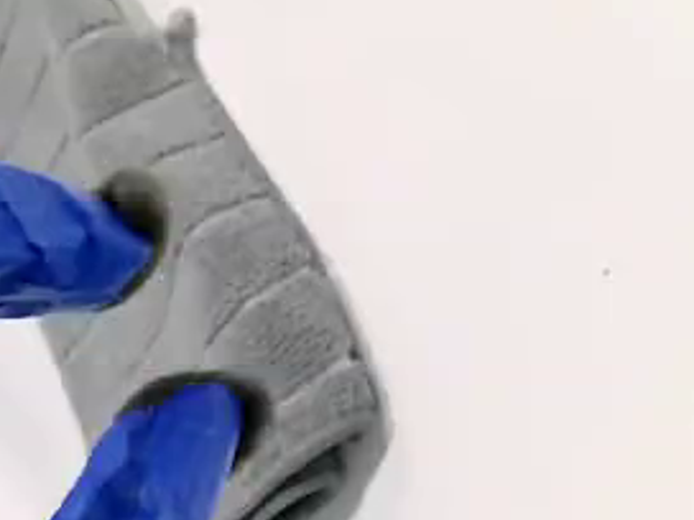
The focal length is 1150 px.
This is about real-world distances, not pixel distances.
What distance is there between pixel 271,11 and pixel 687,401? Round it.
16 cm
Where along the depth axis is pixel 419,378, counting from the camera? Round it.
27 cm
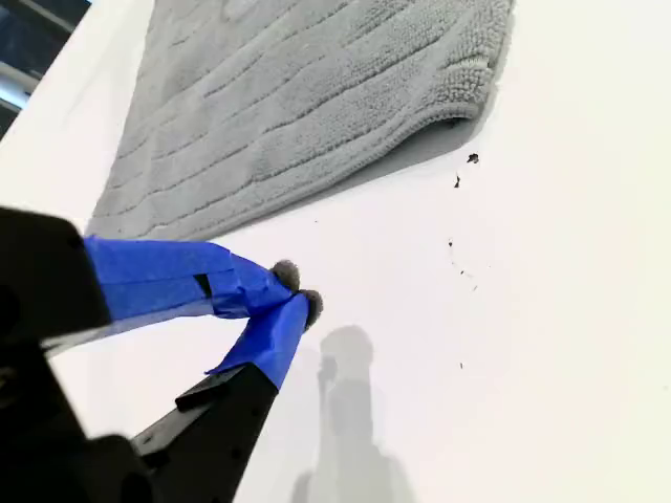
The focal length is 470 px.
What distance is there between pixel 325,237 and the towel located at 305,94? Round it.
8 cm
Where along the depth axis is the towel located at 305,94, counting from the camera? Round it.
22 cm
